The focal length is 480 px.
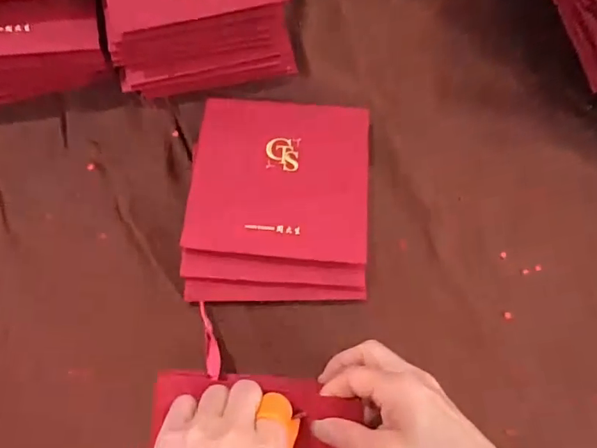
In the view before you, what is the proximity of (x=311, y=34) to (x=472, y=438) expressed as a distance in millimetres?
369

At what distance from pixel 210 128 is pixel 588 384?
1.174 feet

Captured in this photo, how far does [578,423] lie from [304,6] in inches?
16.83

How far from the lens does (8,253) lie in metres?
0.374

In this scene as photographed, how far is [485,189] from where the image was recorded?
1.363ft

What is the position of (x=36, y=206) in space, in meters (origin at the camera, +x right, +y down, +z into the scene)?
(-0.218, -0.015, 0.387)

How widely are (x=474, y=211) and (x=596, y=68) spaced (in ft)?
0.612

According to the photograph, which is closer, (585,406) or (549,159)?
(585,406)

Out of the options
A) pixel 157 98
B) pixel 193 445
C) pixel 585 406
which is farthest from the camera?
pixel 157 98

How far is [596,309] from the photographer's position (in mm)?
394

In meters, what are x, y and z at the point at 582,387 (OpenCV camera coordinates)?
(0.217, 0.125, 0.376)

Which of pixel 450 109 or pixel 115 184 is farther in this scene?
pixel 450 109

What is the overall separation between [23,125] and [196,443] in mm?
322

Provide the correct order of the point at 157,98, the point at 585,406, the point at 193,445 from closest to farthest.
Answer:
1. the point at 193,445
2. the point at 585,406
3. the point at 157,98

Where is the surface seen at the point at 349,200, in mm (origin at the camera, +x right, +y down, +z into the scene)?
(39, -19, 374)

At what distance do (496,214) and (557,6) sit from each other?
0.771 ft

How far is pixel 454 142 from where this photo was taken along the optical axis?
0.422 m

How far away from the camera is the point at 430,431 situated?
0.260 metres

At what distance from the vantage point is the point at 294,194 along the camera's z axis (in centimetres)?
37.5

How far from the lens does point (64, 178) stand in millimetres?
398

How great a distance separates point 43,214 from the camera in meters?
0.385

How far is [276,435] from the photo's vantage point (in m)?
0.259

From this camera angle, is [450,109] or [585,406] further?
[450,109]
